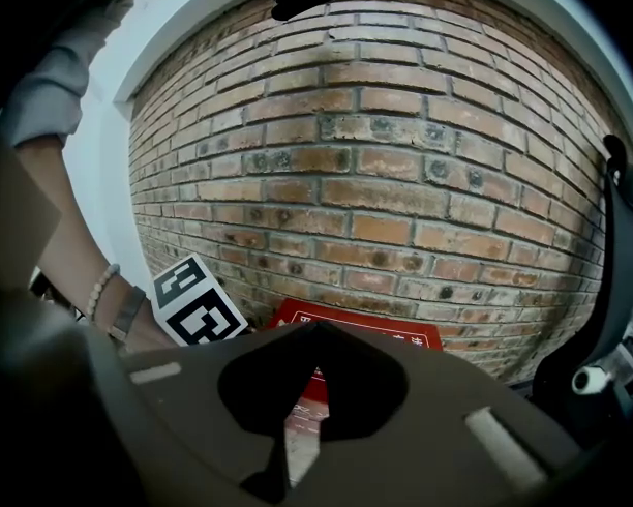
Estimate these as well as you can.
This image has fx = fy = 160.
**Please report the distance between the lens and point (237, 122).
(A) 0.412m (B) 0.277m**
B

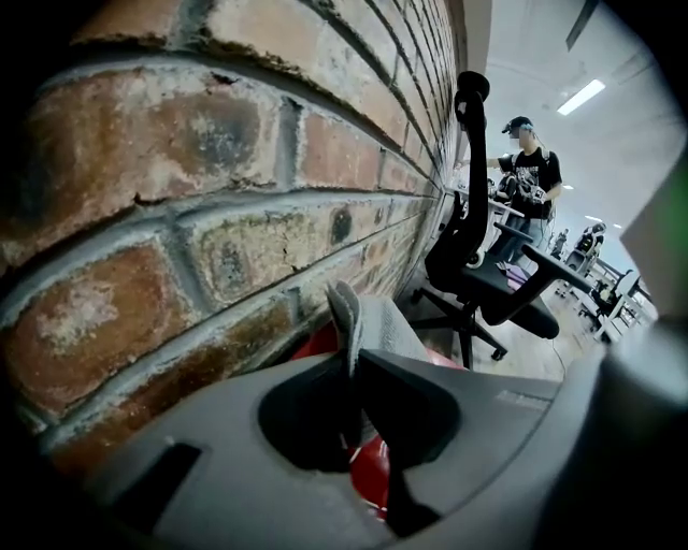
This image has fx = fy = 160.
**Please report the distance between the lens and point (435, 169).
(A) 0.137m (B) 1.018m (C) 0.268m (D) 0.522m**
D

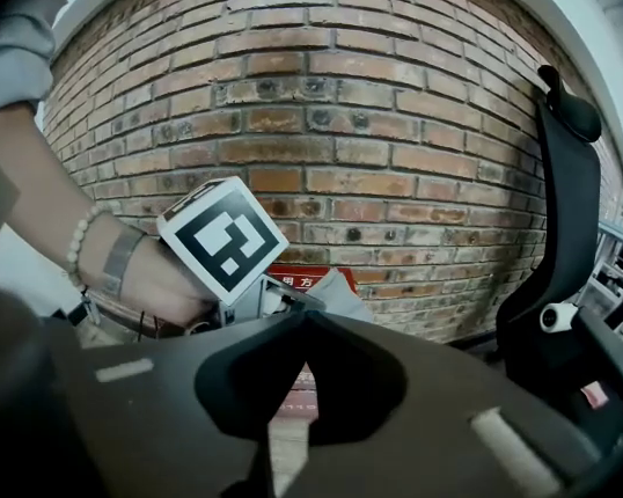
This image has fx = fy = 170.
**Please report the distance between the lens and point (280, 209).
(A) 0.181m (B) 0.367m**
B

